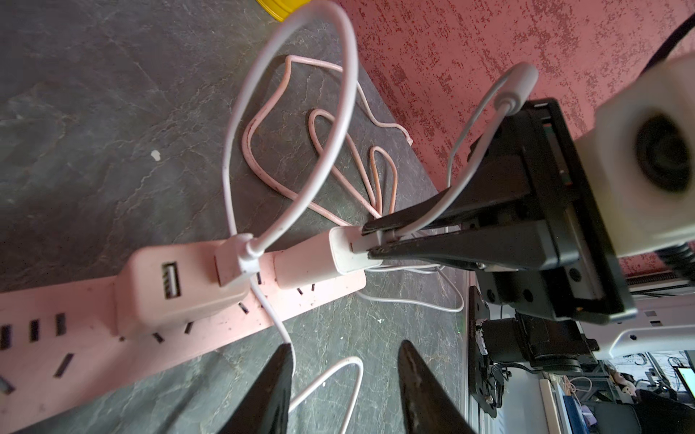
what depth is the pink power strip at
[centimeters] 9.3 cm
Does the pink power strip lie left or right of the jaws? left
